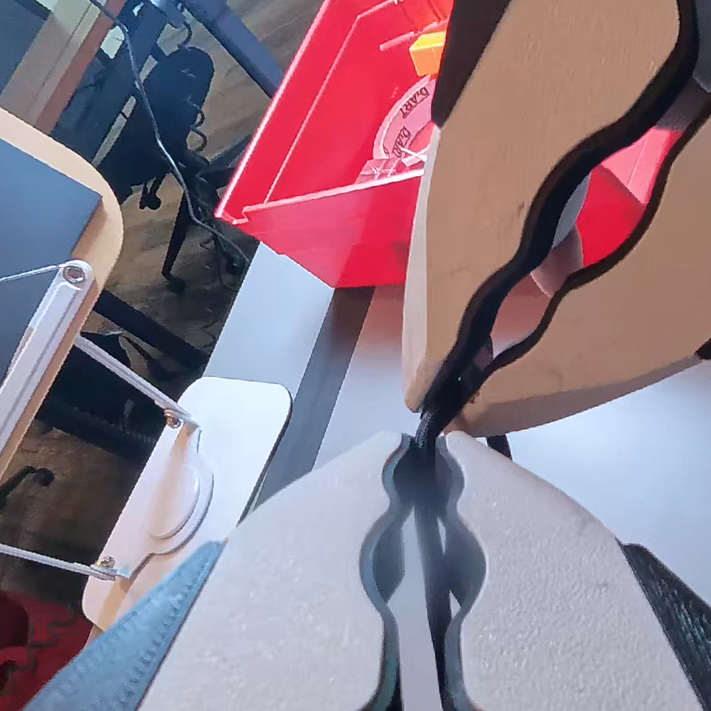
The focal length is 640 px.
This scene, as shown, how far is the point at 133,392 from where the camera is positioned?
6.946 ft

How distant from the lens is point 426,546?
0.199 m

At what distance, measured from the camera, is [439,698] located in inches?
11.15

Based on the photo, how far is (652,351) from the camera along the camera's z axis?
4.43 inches

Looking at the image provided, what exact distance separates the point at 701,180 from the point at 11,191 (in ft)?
1.386

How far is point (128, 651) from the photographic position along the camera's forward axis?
0.246 ft

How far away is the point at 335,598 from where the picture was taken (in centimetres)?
8.1

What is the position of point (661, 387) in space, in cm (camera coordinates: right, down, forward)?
(14.8, 1.8, 29.8)

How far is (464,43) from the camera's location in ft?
0.382

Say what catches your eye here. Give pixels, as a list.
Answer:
- thin black cord (429,424)
- red bin (316,183)

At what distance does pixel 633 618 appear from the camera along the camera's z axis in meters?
0.074

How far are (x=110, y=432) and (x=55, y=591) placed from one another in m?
1.079

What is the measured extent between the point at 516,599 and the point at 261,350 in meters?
0.499

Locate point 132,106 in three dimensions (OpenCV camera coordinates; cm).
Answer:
(-66.1, -71.4, 226.6)
